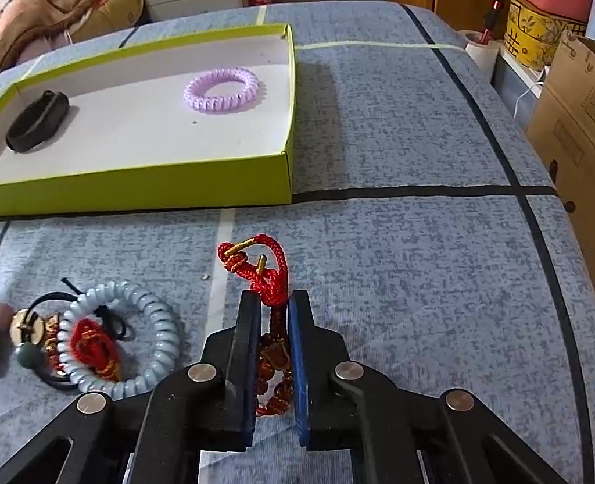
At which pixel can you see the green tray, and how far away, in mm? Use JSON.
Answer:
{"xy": [111, 186], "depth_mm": 158}

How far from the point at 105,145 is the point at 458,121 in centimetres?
23.4

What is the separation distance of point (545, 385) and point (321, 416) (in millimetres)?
109

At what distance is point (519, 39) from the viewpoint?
2.330 feet

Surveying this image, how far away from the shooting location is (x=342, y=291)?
5.74 inches

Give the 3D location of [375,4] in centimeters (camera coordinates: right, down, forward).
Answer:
(9.0, -25.4, 32.0)

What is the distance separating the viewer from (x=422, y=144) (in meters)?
0.191

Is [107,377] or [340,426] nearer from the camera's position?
[340,426]

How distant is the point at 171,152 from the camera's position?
19.9cm

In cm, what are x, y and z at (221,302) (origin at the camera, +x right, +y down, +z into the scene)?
(-3.2, 2.6, 14.7)

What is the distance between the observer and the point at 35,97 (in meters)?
0.257

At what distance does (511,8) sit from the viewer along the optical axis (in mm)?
697

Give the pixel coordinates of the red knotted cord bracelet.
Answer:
(259, 267)

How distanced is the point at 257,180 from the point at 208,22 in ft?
0.863

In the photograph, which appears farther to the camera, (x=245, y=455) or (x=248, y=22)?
(x=248, y=22)

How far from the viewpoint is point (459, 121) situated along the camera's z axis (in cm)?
20.1

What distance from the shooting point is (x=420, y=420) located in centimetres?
7.0

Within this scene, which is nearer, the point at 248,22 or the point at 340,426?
the point at 340,426

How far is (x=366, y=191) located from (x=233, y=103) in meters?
0.107
